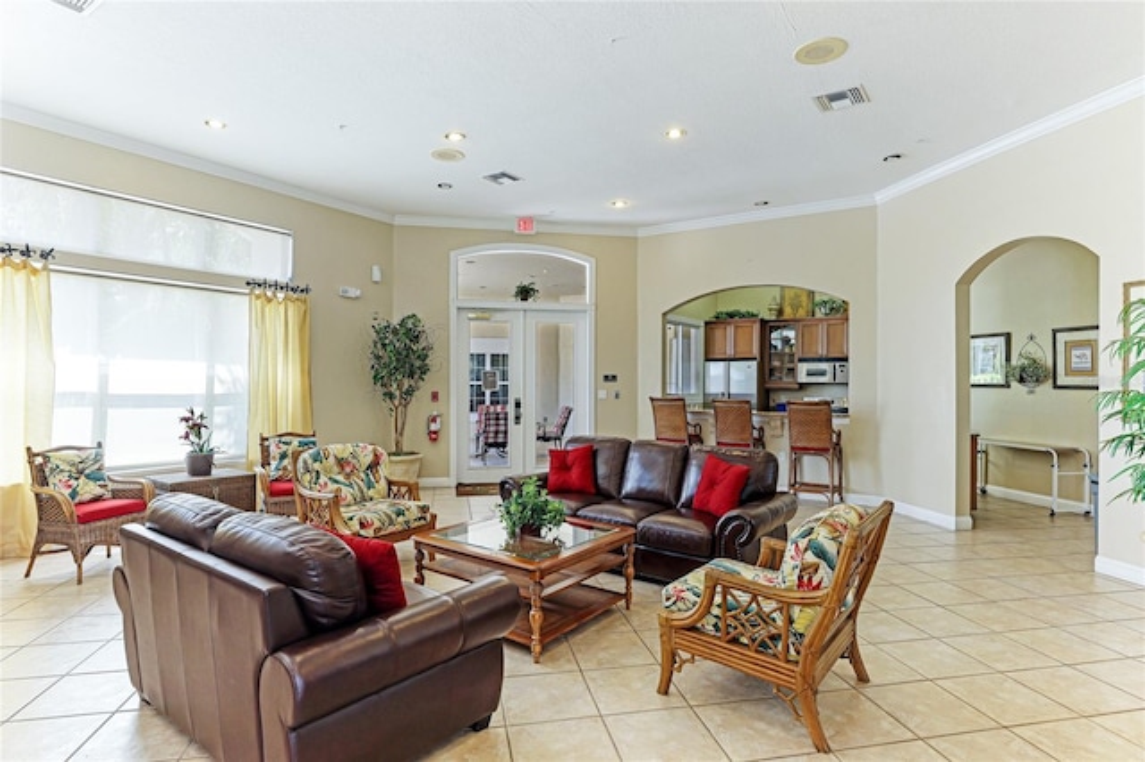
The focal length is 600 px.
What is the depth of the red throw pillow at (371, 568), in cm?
207.4
